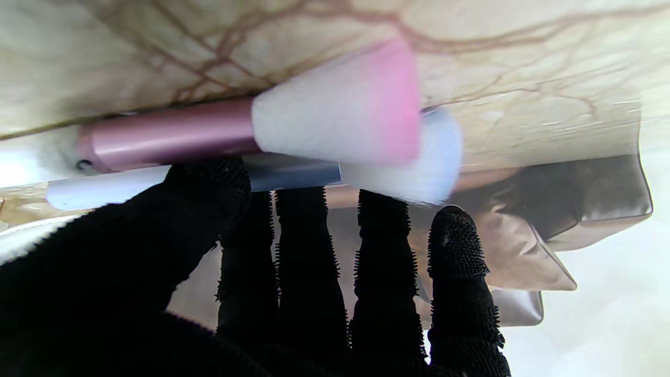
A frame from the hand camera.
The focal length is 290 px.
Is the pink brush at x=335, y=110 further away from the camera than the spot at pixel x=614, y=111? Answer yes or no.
no
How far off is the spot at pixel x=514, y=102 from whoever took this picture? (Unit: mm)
88 millimeters
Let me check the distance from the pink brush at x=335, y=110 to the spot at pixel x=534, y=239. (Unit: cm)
45.3 centimeters
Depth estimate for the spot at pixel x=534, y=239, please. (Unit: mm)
393 millimeters
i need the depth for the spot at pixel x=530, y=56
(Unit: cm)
5.7 centimeters
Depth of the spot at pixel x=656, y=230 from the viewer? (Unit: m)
0.372 meters
